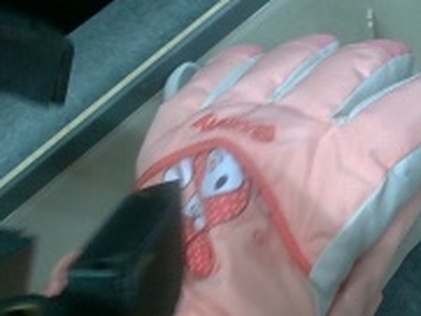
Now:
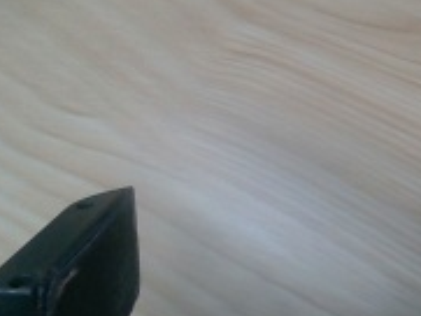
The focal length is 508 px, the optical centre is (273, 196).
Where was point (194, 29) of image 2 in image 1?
out of view
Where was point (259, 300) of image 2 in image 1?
out of view
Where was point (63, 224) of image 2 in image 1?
on the gripper
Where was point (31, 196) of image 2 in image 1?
out of view
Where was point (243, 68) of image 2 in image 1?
out of view
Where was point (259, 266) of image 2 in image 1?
out of view
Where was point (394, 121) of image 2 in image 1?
out of view
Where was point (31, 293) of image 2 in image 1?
on the gripper
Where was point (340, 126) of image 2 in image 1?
out of view
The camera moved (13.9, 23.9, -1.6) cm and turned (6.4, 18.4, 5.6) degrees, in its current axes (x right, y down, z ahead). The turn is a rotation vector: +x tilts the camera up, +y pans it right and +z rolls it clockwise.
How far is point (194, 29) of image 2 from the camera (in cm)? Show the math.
Same point in image 1: out of view, so can't triangulate
Depth ≈ 17.8 cm
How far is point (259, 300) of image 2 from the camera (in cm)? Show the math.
Same point in image 1: out of view, so can't triangulate
Depth ≈ 12.5 cm
